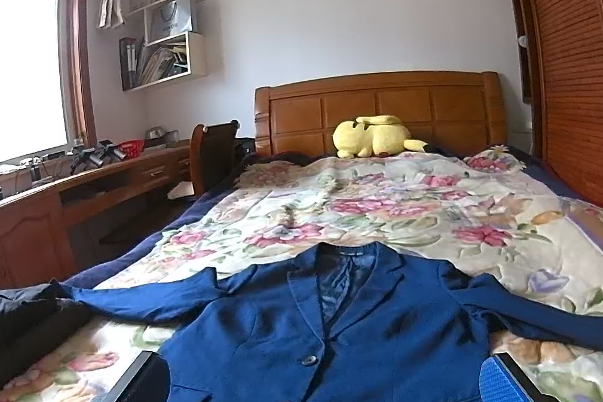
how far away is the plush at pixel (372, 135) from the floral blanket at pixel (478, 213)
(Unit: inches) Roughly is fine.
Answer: Around 35 inches
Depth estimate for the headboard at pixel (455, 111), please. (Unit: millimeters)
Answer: Around 1782 millimeters
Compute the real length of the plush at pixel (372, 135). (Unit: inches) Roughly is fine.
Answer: Around 14 inches
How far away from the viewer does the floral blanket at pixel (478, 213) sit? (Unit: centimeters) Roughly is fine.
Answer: Around 94 centimeters
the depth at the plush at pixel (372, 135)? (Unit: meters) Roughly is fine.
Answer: Around 1.68 meters
